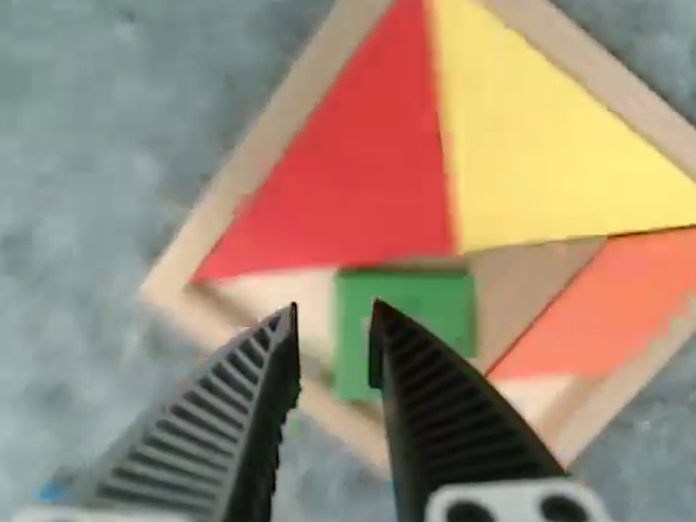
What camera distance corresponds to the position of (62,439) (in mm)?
170

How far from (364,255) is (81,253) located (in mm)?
77

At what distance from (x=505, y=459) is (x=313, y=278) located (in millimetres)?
82

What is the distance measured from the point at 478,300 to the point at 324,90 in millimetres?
66

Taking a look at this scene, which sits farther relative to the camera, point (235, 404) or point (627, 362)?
point (627, 362)

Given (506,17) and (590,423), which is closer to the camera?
(506,17)

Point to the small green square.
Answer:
(433, 307)

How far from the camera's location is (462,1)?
0.135 meters

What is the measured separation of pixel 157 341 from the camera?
162 millimetres

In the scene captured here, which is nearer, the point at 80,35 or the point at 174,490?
the point at 174,490

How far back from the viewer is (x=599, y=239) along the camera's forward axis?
5.81 inches

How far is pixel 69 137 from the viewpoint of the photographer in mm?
152

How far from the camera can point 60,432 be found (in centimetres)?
17.0

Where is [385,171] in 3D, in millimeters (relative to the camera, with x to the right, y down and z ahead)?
(9, -22, 145)

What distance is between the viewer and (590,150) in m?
0.143

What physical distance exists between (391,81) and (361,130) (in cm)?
1.3

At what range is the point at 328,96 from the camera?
141mm

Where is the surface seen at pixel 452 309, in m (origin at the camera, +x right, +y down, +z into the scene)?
(0.027, 0.013, 0.151)
